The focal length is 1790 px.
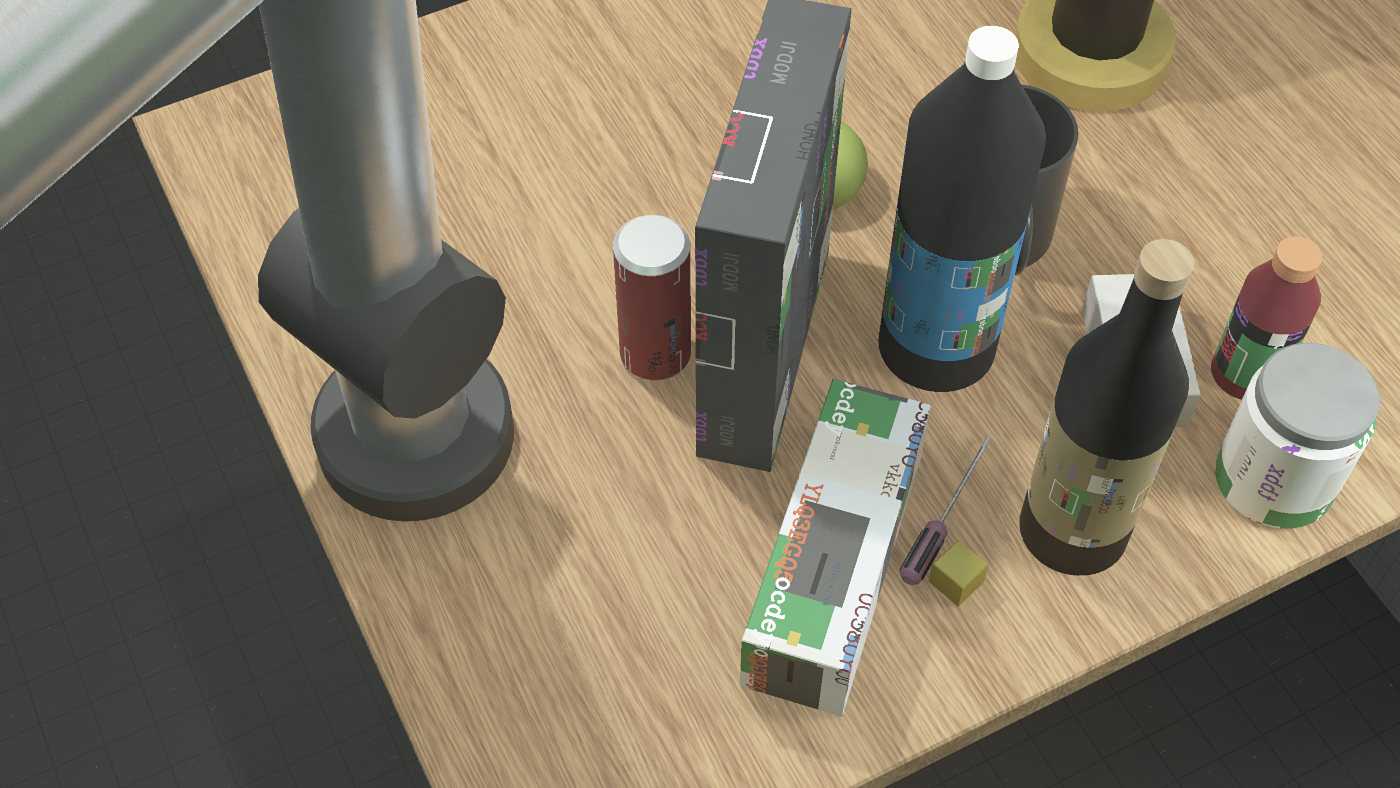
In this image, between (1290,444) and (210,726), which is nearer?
(1290,444)

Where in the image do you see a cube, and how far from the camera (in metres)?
[958,573], 1.197 metres

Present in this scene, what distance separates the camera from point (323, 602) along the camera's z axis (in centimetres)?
205.1

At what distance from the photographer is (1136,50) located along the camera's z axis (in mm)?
1457

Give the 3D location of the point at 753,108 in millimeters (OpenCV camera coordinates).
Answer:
(33, -179, 1117)

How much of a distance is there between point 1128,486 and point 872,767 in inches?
9.56

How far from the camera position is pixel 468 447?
1243 mm

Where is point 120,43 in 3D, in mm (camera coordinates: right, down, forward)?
(-270, -163, 833)

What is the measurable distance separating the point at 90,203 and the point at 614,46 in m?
1.147

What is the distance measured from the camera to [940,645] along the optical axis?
47.13 inches

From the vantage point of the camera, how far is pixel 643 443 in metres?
1.287

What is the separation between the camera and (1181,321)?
1.295 m

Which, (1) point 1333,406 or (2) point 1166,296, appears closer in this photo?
(2) point 1166,296

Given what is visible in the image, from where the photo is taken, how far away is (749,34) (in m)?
1.516

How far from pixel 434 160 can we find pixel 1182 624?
68.0 cm

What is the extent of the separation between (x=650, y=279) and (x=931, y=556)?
26.9cm

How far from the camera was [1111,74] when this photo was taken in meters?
1.442

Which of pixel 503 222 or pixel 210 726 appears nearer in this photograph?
pixel 503 222
